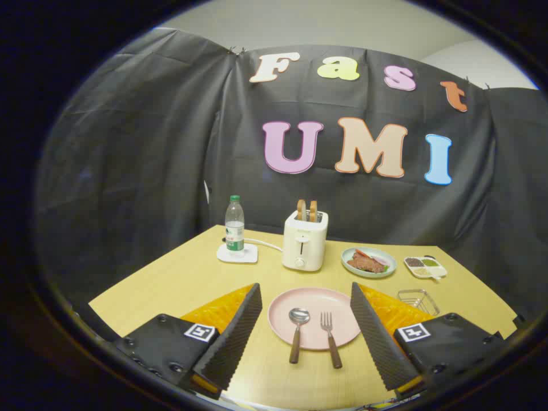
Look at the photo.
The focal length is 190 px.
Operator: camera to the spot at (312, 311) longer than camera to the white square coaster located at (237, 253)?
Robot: no
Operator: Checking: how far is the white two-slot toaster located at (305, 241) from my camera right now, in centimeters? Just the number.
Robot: 49.3
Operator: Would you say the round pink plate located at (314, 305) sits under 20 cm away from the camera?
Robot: no
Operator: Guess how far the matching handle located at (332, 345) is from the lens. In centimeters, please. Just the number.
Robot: 22.3
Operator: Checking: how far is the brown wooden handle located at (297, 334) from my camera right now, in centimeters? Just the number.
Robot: 26.3
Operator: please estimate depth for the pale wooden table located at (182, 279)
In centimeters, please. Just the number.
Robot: 43.8
